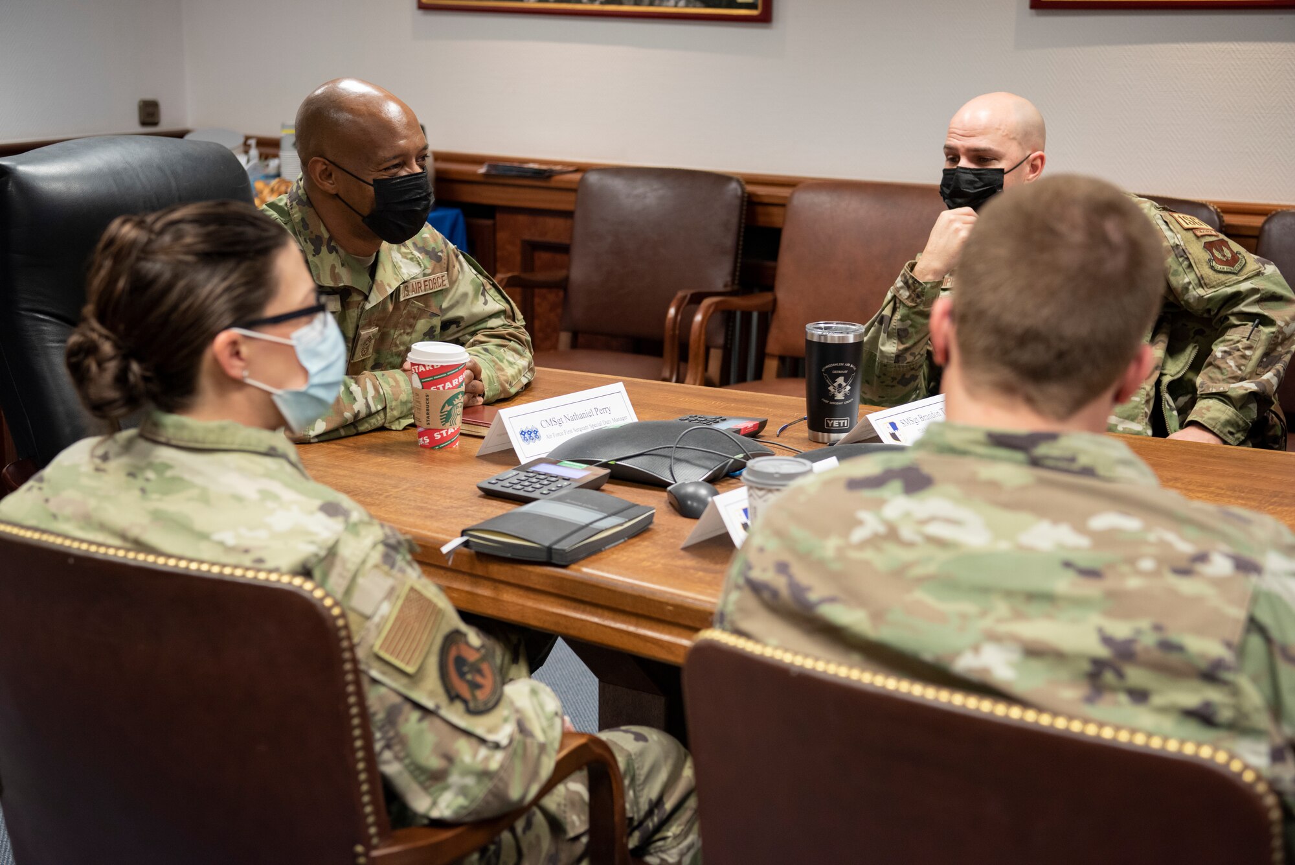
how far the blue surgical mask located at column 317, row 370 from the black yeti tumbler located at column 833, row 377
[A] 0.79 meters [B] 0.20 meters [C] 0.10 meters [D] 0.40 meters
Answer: A
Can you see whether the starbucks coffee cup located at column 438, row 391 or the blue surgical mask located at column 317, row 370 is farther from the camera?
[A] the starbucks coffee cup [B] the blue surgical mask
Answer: A
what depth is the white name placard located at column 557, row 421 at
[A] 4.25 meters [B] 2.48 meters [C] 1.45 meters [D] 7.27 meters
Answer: B
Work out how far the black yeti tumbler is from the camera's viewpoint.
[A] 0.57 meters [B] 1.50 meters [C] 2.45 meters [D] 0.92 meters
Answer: C
